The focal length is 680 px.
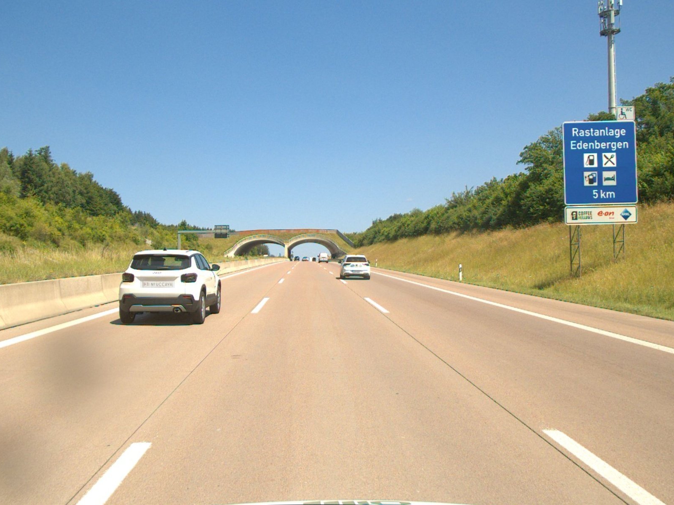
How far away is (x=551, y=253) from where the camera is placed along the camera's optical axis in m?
39.3

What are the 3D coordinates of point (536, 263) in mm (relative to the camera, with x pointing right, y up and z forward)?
(11595, -593, 39824)

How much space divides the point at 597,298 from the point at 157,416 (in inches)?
821

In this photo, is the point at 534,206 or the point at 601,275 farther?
the point at 534,206

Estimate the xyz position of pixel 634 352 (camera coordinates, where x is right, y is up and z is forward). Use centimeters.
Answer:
(476, -152, 1103)

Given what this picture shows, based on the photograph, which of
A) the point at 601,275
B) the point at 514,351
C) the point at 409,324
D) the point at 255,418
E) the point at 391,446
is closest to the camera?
the point at 391,446

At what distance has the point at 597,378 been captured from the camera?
27.9 ft

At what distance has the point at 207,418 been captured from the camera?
20.7ft

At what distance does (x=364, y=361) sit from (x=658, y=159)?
34.2m

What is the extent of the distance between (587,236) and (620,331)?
24342 millimetres

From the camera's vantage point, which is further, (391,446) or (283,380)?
(283,380)

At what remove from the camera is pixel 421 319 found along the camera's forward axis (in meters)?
16.2

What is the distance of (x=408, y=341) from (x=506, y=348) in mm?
1687

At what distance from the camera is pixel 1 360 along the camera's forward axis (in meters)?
9.62

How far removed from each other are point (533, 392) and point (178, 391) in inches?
156

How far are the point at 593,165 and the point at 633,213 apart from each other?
724 cm

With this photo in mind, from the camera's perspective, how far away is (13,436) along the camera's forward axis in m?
5.61

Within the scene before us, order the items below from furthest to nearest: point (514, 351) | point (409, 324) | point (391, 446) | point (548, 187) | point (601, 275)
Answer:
point (548, 187)
point (601, 275)
point (409, 324)
point (514, 351)
point (391, 446)

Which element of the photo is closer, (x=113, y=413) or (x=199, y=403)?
(x=113, y=413)

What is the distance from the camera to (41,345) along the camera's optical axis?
11.0m

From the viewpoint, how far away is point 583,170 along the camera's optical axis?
31.1 meters

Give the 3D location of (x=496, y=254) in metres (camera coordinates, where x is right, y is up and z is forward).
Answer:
(12.09, -0.13, 51.82)

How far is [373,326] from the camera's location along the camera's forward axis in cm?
1444
